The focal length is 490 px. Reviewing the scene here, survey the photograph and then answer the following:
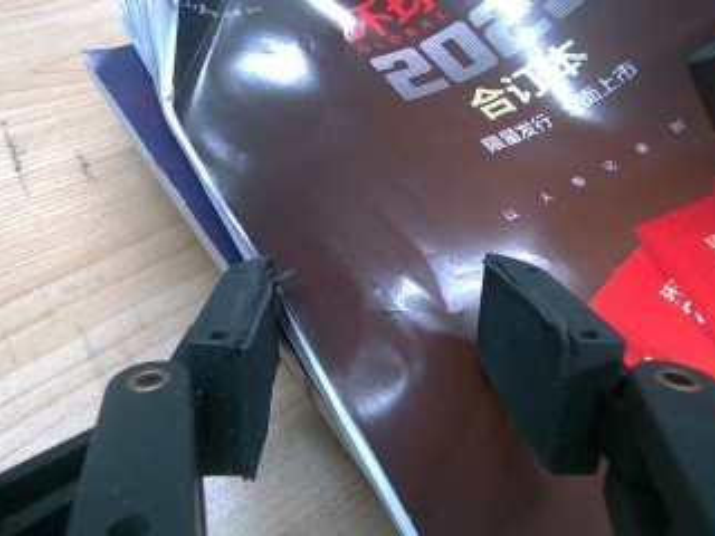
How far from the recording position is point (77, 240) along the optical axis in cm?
15.3

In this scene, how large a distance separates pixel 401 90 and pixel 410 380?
0.098 m

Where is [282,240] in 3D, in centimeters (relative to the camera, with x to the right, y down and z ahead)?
(-1.8, -0.7, 11.4)

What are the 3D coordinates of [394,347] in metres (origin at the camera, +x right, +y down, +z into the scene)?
(0.007, 0.017, 0.102)

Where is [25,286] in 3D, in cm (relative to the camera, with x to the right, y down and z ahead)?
(-10.2, 0.6, 14.3)

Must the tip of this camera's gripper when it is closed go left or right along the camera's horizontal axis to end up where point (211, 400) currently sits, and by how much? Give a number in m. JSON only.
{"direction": "left", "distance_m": 0.024}

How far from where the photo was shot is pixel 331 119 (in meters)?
0.143

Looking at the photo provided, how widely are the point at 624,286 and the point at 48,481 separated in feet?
0.388

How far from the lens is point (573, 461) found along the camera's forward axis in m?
0.076

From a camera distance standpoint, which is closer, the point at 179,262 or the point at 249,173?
the point at 249,173

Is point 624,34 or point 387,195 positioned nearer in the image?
point 387,195

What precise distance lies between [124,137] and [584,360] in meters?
0.175

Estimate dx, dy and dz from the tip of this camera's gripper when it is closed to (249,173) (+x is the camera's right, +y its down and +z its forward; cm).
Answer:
(-3.1, -3.2, 1.0)

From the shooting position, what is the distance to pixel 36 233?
0.501ft

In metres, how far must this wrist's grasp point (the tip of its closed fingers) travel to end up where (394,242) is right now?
0.016

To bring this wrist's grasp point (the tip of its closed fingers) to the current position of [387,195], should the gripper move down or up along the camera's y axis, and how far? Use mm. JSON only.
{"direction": "up", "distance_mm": 27}

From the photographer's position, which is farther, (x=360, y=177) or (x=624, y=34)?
(x=624, y=34)

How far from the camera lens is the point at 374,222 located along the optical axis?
122mm

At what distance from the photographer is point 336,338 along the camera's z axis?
10.1 cm

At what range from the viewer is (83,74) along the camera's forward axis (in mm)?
196

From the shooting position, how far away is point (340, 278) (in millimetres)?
110

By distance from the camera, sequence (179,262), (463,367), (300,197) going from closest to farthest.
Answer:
(463,367), (300,197), (179,262)

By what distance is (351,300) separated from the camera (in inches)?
4.21

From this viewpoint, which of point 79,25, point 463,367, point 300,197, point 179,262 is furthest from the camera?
point 79,25

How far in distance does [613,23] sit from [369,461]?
6.50 inches

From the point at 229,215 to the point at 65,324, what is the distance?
6.7 centimetres
